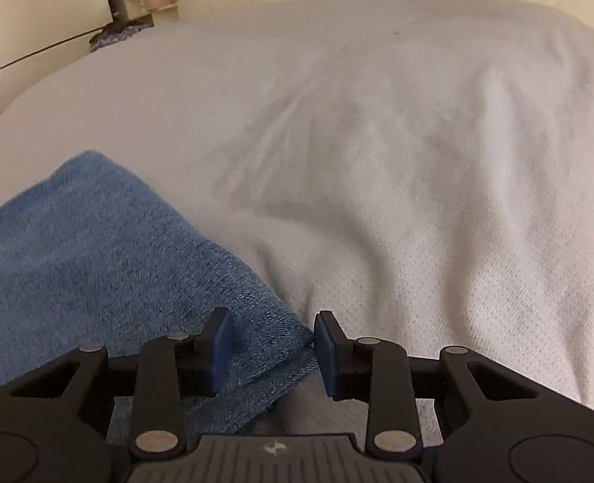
* **depth of pixel (x=176, y=256):** 17.0 centimetres
* **farther object (pixel (x=6, y=122) | pixel (x=21, y=269)):** Pixel (x=6, y=122)
* **pixel (x=527, y=242) or pixel (x=146, y=388) in front:** Pixel (x=146, y=388)
* **camera depth of pixel (x=509, y=280):** 15.9 centimetres
* **viewer distance to pixel (x=525, y=251):** 16.7 centimetres
